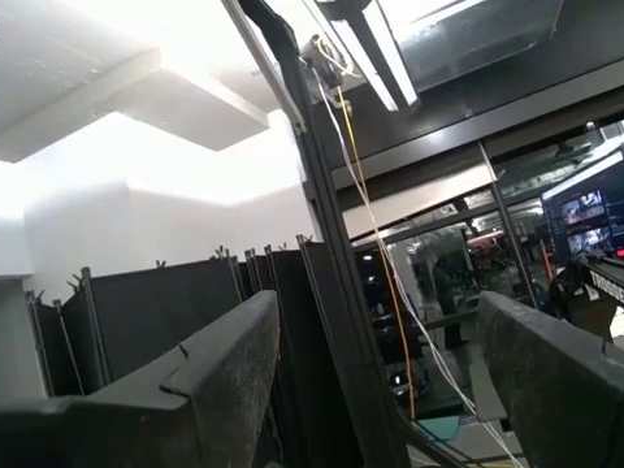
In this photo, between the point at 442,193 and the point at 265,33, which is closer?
the point at 265,33

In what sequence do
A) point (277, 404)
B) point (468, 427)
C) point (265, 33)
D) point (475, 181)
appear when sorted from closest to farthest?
1. point (265, 33)
2. point (277, 404)
3. point (468, 427)
4. point (475, 181)

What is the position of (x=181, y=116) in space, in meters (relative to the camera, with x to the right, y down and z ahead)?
(-1.019, -0.927, 3.376)

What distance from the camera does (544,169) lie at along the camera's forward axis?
3.332m

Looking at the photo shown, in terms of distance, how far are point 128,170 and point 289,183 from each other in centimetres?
120.6

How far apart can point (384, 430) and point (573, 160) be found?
335.9 cm

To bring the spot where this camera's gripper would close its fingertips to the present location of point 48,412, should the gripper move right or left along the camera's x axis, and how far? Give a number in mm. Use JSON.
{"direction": "left", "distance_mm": 41}

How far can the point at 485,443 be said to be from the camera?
2.683m

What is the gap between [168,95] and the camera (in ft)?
10.190

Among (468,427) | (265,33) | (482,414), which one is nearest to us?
(265,33)

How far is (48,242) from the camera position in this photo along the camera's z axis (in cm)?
330.3

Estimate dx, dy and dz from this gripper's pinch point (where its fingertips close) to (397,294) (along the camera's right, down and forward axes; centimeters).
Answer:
(69.7, 48.4, 334.2)

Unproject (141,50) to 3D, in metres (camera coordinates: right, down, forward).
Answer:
(-1.101, -1.193, 2.787)

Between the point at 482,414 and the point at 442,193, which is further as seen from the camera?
the point at 442,193

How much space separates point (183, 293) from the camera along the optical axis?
2.477 metres

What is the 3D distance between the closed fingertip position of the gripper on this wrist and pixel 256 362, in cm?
3.8

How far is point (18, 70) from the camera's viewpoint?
2.707 meters

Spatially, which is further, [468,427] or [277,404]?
[468,427]

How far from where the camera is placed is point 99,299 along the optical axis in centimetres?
218.4

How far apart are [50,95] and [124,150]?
22.50 inches

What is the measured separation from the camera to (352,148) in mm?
3573

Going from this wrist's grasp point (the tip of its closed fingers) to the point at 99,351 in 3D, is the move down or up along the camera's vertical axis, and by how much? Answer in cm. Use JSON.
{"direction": "down", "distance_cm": 55.5}

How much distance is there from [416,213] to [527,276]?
103.7 centimetres

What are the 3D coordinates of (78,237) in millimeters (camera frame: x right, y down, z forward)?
(-1708, 23, 3207)

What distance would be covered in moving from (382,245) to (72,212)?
241.7 cm

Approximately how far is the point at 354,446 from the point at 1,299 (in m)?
2.844

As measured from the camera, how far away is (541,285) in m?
3.282
